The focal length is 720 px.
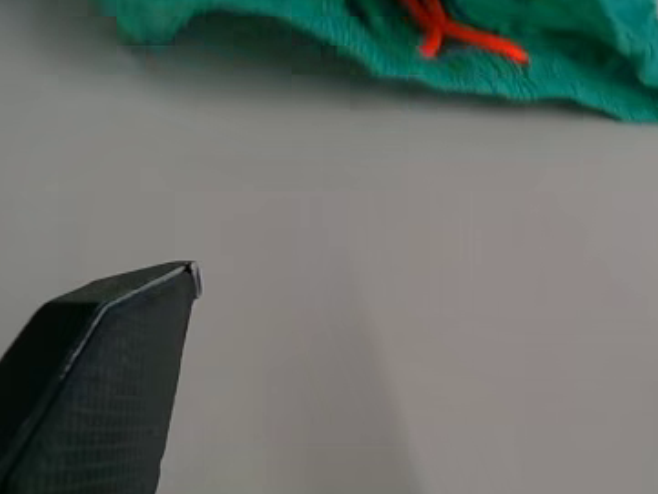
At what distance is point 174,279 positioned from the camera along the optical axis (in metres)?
0.096

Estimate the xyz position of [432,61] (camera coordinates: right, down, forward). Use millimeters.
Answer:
(34, -61, 232)

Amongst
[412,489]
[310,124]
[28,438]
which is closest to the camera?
[28,438]

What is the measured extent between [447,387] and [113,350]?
9.1 centimetres

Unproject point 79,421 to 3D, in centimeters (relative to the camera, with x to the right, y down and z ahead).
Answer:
(-2.3, 1.6, 6.8)

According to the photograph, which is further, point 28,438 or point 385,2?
point 385,2

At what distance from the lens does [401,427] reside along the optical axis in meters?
0.141

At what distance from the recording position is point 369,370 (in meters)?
0.149

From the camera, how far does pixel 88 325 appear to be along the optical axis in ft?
0.237

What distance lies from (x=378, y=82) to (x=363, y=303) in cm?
9.1

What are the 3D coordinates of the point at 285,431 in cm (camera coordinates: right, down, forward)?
(-0.8, 3.4, 13.3)

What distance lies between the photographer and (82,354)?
0.226ft

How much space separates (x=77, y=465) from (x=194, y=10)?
15.4 centimetres

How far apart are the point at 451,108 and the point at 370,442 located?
127 mm

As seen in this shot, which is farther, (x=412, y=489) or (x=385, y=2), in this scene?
(x=385, y=2)

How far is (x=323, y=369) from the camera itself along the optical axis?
0.146 meters

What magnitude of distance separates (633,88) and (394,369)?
0.603 feet

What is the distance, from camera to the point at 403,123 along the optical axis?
0.214 metres

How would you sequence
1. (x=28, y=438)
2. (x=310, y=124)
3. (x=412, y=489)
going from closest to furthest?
(x=28, y=438)
(x=412, y=489)
(x=310, y=124)

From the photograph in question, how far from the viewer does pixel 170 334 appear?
95 millimetres

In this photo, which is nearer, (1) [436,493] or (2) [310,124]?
(1) [436,493]

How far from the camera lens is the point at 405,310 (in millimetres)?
163

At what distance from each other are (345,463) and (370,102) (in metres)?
0.119
